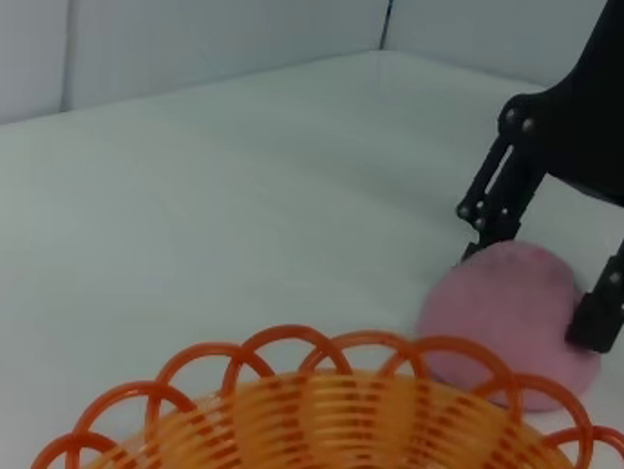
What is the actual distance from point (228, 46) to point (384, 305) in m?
0.324

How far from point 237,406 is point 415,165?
0.356 metres

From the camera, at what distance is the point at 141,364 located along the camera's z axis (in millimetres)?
375

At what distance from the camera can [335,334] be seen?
423 millimetres

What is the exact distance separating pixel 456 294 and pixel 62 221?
182mm

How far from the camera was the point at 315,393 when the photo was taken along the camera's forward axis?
0.320 metres

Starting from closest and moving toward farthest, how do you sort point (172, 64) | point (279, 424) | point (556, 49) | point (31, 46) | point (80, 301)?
point (279, 424) → point (80, 301) → point (31, 46) → point (172, 64) → point (556, 49)

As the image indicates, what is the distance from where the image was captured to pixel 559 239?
56.3 centimetres

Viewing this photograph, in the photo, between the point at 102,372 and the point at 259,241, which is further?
the point at 259,241

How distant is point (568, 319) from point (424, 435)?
0.087 metres

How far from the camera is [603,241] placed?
1.870ft

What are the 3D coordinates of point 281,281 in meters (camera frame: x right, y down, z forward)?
(-0.013, 0.020, 0.458)

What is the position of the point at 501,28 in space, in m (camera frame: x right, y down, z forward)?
(0.143, -0.157, 0.861)

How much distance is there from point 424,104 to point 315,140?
0.474 feet

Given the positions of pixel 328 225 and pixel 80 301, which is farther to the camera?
pixel 328 225

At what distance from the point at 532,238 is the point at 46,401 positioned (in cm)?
29.3

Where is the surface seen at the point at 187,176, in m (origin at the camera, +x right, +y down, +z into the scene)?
(-0.063, -0.030, 0.556)

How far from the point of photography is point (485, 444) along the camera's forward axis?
0.318m

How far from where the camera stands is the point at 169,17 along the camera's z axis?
66.5 centimetres

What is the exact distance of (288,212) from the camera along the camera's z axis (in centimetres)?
53.4

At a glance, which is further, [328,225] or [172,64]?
[172,64]

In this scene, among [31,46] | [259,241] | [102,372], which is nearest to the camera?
[102,372]

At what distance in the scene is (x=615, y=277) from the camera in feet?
1.238
